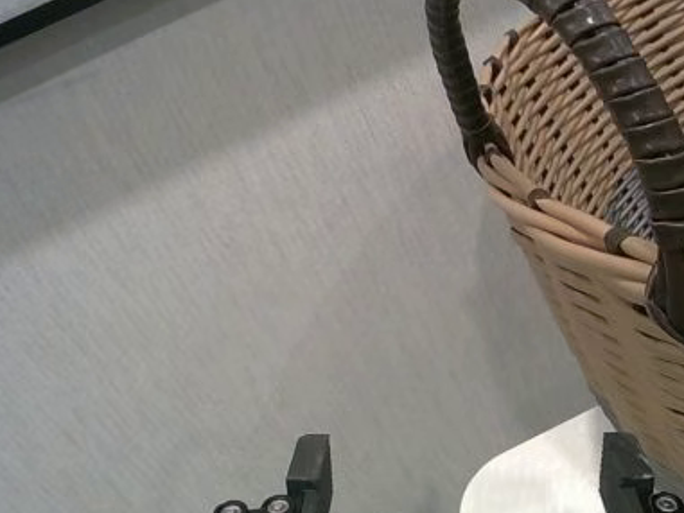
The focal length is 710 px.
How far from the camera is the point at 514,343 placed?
24.30 inches

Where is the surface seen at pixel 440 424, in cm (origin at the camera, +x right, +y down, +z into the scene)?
(9.1, 15.3, 63.8)

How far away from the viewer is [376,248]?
1.816 feet

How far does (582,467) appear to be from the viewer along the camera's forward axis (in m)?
0.505

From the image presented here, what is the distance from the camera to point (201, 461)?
1.990 feet

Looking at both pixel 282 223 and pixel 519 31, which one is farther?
pixel 282 223

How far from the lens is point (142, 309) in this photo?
1.773ft

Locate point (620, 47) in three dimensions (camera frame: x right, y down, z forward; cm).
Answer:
(5.7, -4.3, 13.9)

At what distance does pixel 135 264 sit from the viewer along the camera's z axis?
525 millimetres

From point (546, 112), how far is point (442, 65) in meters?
0.168

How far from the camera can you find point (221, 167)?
1.662 feet

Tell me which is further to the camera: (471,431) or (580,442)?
(471,431)

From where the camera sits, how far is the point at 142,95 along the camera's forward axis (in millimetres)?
478

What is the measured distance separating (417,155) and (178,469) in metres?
0.326

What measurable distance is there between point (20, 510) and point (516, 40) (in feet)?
1.714

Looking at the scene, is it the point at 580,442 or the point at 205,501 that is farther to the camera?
the point at 205,501

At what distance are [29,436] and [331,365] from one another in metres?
0.235

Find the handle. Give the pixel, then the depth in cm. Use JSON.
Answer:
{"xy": [609, 76], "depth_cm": 14.0}
